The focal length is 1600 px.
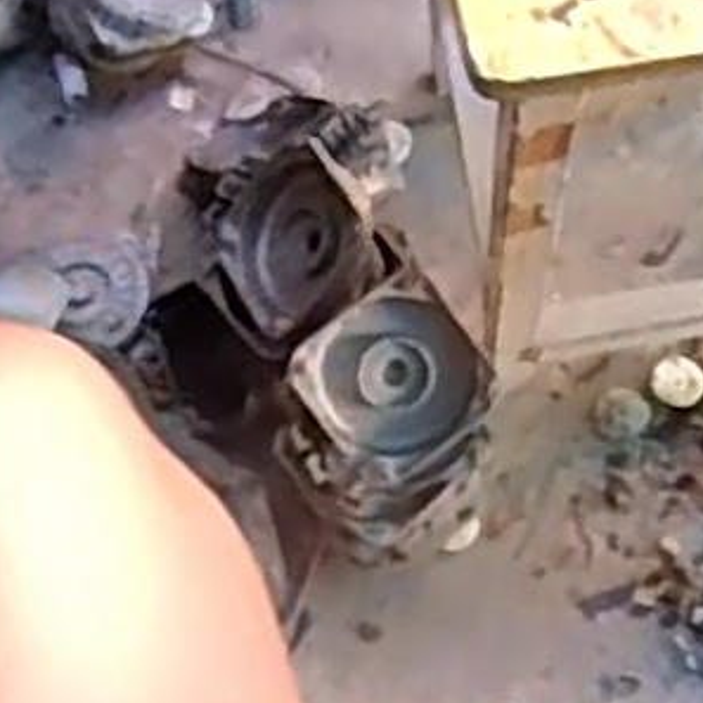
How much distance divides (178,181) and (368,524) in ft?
0.94

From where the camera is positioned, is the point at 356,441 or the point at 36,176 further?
the point at 36,176

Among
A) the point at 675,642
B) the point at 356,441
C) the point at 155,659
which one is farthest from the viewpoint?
the point at 675,642

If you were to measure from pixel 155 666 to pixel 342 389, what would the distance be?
35.4 centimetres

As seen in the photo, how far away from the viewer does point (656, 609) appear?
87.7cm

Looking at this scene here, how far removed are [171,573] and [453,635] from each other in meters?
0.46

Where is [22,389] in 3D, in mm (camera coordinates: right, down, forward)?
(-88, 10, 443)

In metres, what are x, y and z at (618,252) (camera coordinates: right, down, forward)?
(0.160, -0.059, 0.949)

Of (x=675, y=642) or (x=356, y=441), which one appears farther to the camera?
(x=675, y=642)

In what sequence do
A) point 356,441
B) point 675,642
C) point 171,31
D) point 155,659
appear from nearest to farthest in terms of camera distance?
point 155,659
point 356,441
point 675,642
point 171,31

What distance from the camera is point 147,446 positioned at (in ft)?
1.51

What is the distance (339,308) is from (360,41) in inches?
10.56

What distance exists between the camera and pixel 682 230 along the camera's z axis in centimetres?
94.2

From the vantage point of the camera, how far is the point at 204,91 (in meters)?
1.00

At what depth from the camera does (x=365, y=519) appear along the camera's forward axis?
2.631 feet

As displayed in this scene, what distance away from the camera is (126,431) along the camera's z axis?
45.6 cm

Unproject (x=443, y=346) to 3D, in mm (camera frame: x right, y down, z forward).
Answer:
(45, -2, 786)

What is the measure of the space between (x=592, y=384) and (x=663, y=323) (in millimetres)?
90

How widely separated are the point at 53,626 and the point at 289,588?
1.524 ft

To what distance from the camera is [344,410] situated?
0.79 m

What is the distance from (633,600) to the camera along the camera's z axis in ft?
2.89

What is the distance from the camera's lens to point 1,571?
431 millimetres

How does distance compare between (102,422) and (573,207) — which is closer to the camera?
(102,422)
